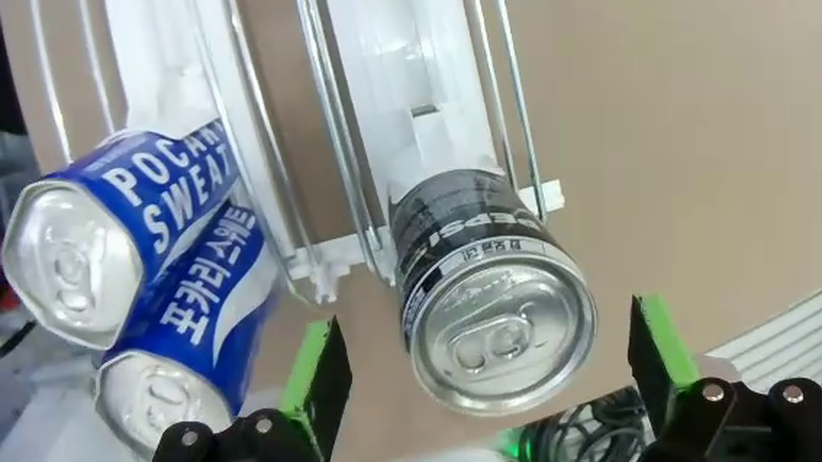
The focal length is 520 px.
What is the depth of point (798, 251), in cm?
34.8
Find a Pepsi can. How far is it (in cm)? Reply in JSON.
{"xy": [486, 287], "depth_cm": 13.6}
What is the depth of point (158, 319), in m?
0.142
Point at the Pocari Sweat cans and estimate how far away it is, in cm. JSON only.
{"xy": [138, 222], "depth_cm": 12.6}
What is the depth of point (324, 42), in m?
0.245
